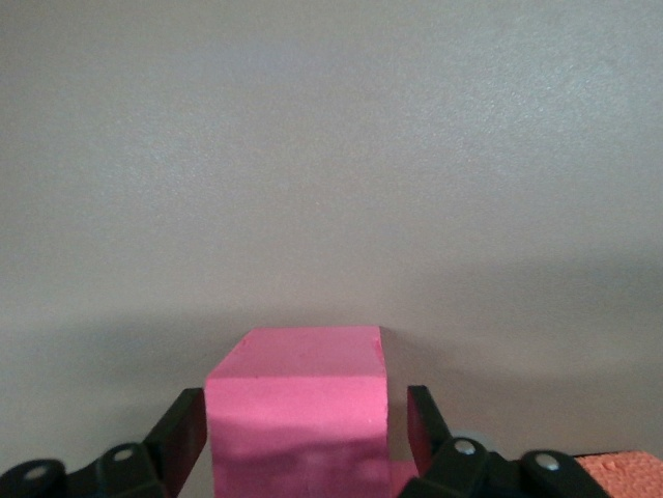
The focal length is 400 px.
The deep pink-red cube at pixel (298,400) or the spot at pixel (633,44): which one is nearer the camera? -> It's the deep pink-red cube at pixel (298,400).
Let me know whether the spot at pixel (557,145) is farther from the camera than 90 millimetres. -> yes
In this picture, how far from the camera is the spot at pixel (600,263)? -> I'd say 177 millimetres.
